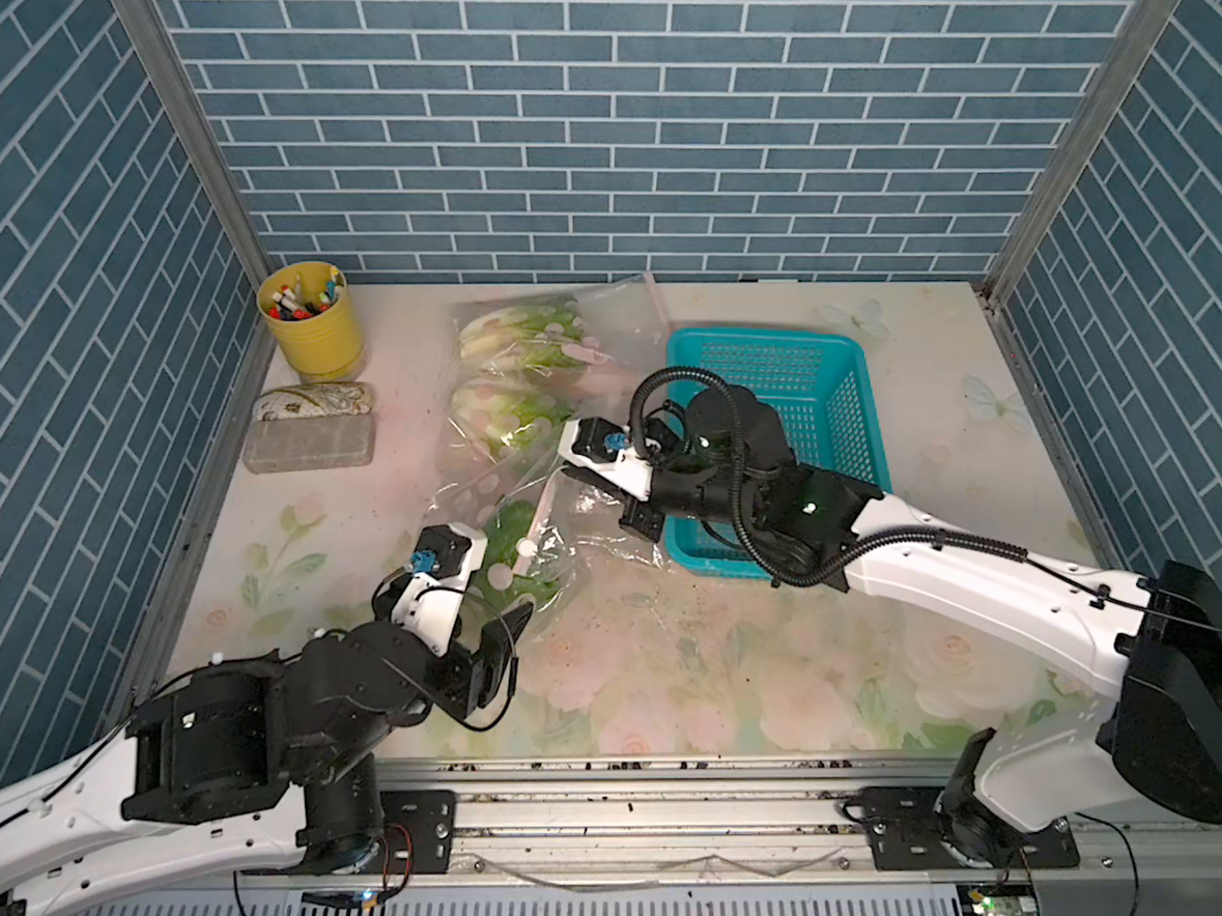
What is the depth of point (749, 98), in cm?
101.1
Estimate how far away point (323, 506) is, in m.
0.985
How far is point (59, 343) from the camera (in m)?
0.786
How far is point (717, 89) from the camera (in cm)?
100.2
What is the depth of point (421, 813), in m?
0.757
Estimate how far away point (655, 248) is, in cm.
121.7
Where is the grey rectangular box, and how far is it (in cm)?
(314, 441), 101.2 cm
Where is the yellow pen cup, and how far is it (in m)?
(306, 304), 1.079 m
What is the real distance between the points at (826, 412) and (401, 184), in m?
0.697
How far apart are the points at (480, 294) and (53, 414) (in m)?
0.603
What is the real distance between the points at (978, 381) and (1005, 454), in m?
0.121
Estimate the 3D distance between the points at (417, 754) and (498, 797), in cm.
9.6
